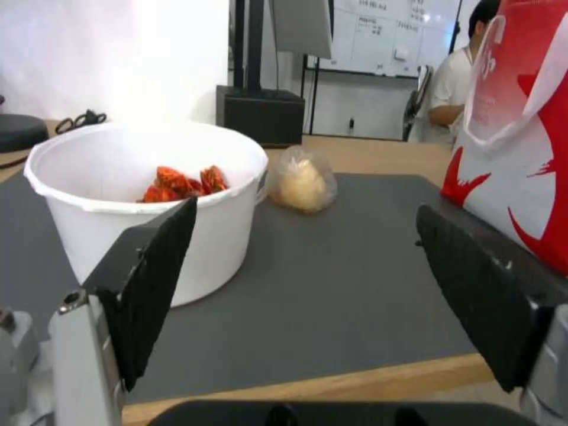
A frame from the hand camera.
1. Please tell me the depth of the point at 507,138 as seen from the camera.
0.41m.
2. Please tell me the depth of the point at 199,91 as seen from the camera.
0.77m.
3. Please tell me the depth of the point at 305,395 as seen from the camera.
0.22m.
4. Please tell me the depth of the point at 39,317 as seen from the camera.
0.24m.
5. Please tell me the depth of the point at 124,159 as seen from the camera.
0.38m.
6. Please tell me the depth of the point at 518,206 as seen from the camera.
0.42m.
